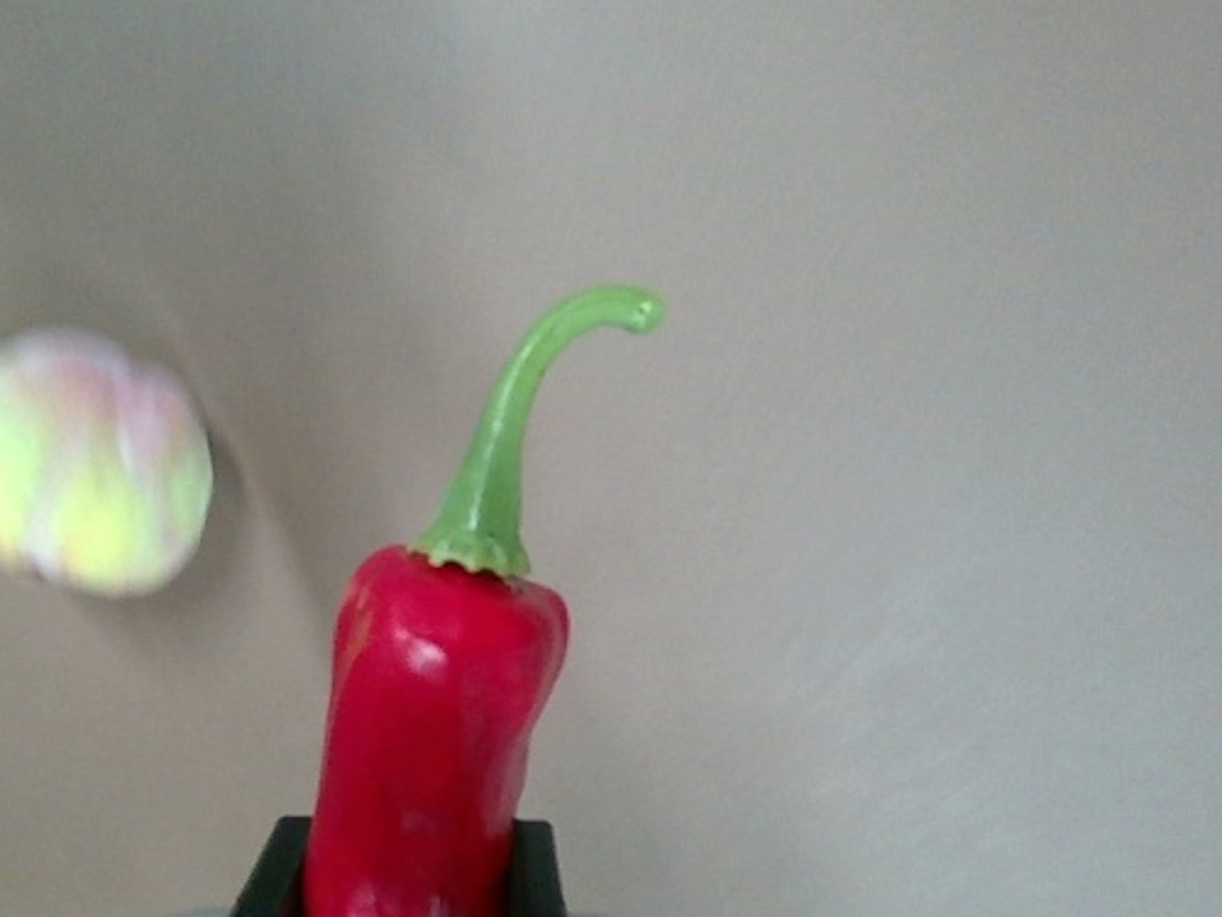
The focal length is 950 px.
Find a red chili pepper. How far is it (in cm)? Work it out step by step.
Pixel: (450, 646)
Opposite edges: (333, 672), (537, 716)
Size in pixels = √((537 - 333)² + (716 - 672)²) = 209 px
Physical size ≈ 3.0 cm
Distance from the camera = focal length × physical size / size in pixels = 950 × 3.0 / 209 = 13.6 cm
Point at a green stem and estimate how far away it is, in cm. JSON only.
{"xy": [472, 531], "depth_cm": 14.1}
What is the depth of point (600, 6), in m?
0.270
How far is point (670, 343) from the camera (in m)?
0.287
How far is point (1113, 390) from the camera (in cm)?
27.2
